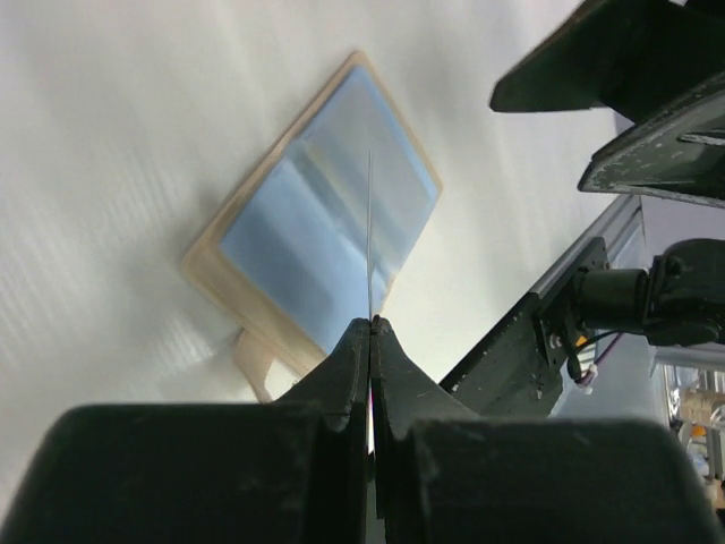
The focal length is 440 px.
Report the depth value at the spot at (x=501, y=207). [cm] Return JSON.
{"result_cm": 36.4}

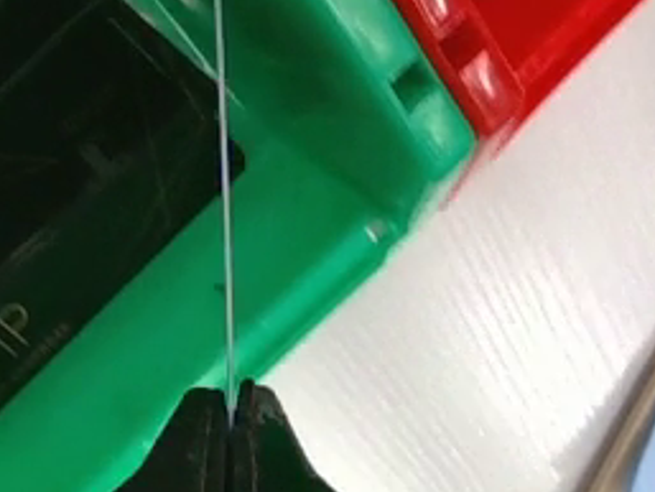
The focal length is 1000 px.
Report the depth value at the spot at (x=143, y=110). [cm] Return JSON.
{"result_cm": 20.9}

